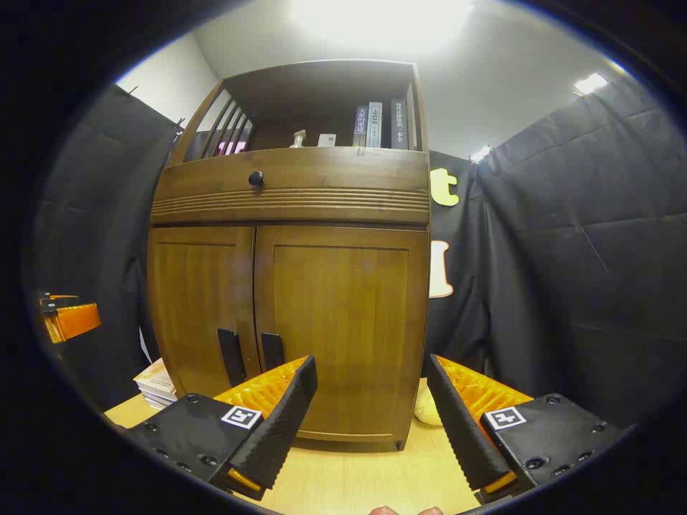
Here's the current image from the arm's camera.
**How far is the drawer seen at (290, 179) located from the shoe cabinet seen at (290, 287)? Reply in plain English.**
Straight-line distance, the drawer seen at (290, 179) to the shoe cabinet seen at (290, 287): 18.9 cm.

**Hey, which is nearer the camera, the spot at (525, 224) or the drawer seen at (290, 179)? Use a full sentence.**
Of the spot at (525, 224) and the drawer seen at (290, 179), the lower depth value goes to the drawer seen at (290, 179).

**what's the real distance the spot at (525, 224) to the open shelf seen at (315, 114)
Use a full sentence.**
A string stretched from the spot at (525, 224) to the open shelf seen at (315, 114) would measure 103.9 cm.

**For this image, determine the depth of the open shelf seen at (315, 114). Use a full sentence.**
Seen from the camera, the open shelf seen at (315, 114) lies at a depth of 60.8 cm.

